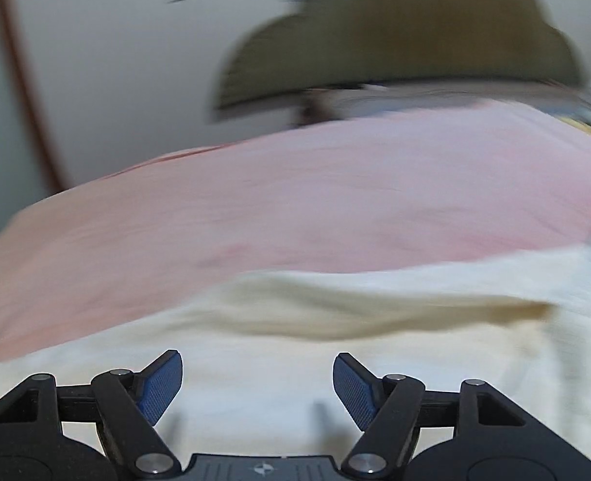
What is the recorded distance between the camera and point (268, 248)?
363 millimetres

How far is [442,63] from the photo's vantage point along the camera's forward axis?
1.417 m

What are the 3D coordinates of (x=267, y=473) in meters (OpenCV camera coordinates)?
(-0.004, 0.041, 0.056)

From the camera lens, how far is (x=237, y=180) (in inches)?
20.97

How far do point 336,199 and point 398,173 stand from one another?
110mm

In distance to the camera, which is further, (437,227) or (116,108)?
(116,108)

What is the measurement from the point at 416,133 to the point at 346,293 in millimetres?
492

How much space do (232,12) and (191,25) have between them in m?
0.169

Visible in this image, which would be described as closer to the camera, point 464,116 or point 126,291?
point 126,291

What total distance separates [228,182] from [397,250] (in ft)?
0.952

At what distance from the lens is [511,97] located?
1.207m

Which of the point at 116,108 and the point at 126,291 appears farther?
the point at 116,108

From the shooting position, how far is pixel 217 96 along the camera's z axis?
1.368m

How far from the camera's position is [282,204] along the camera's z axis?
0.444 meters

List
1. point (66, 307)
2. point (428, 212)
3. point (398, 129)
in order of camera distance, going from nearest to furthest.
point (66, 307) → point (428, 212) → point (398, 129)

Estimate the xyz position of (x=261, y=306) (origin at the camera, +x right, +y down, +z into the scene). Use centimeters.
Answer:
(-2.2, 4.4, 24.1)

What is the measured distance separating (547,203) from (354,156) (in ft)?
0.965

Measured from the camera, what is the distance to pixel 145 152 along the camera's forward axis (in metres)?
1.428

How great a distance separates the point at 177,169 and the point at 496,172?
1.681 ft

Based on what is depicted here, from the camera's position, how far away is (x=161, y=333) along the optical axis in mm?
236

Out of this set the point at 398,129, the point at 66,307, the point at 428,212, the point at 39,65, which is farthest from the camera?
the point at 39,65

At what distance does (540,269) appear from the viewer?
26.7 cm

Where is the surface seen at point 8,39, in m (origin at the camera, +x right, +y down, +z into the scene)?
(-1.172, -0.908, 1.018)
